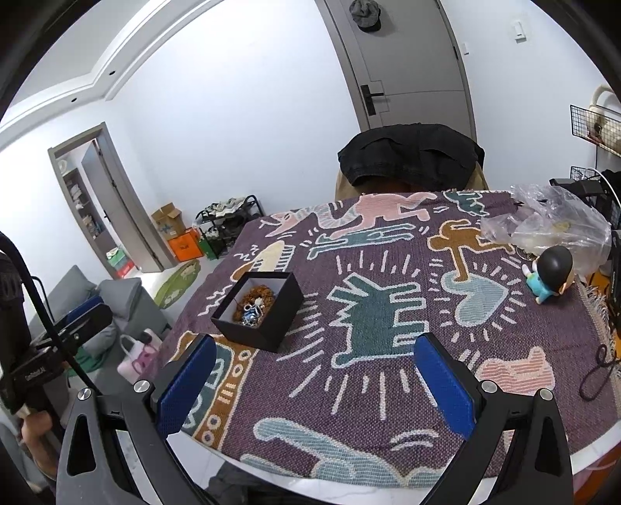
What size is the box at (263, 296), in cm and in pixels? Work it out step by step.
True size ≈ 13.4 cm
Opposite edges: (239, 343), (278, 271)
Size in the image = √((278 - 239)² + (343 - 271)²) = 82 px
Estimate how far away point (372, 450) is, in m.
0.190
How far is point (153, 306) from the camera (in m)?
1.415
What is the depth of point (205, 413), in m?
0.273
